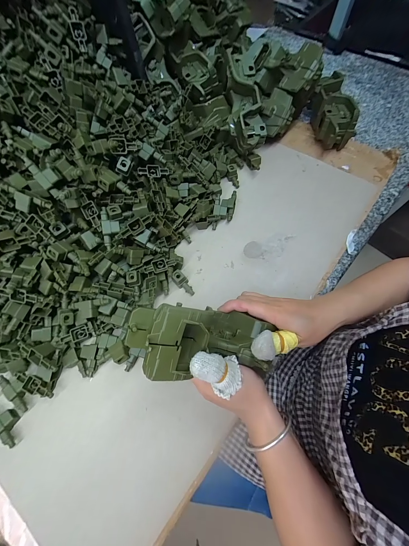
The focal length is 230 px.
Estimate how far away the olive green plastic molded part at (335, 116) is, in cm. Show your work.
Edges: (336, 71), (336, 151)
Physical size ≈ 16.7 cm
Size in the image = 151 − 71 = 80 px
Depth = focal length × physical size ÷ size in the image = 230 × 16.7 ÷ 80 = 48.0 cm
